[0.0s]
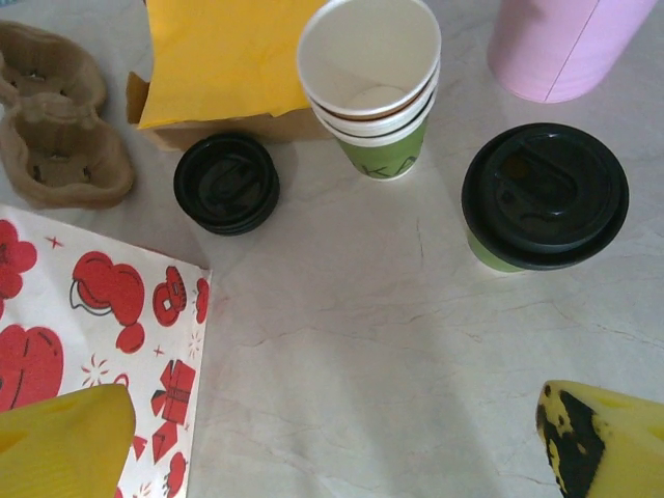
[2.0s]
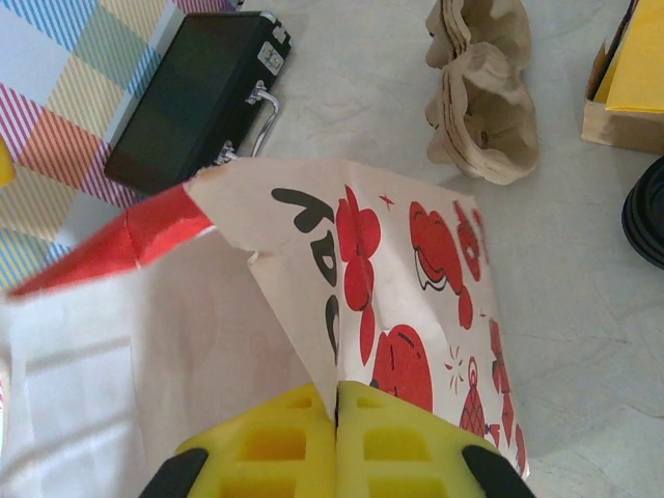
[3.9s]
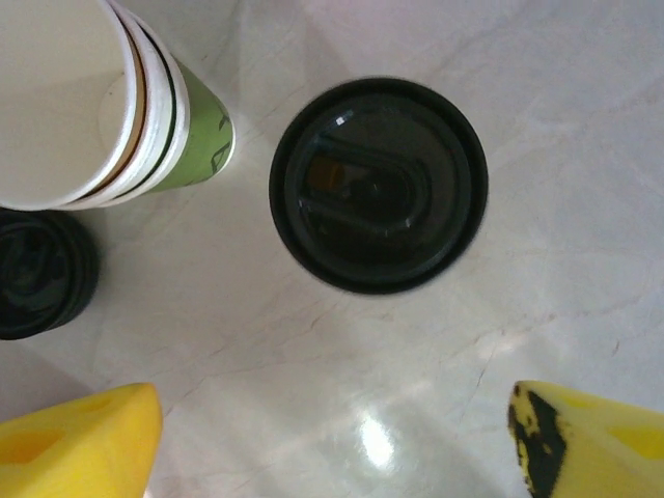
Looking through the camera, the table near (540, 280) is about twenty-seven centimetres away.
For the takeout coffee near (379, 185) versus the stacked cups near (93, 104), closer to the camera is the takeout coffee.
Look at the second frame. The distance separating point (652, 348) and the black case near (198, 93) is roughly fifty-seven centimetres.
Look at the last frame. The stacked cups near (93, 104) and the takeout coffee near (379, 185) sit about seventeen centimetres from each other.
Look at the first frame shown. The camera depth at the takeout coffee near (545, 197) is twenty-three centimetres.
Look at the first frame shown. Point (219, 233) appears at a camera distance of thirty-seven centimetres.
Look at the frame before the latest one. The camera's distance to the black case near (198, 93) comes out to fifty-six centimetres.
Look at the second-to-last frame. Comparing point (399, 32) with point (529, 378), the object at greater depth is point (399, 32).
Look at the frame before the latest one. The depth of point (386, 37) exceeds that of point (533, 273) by sixteen centimetres.
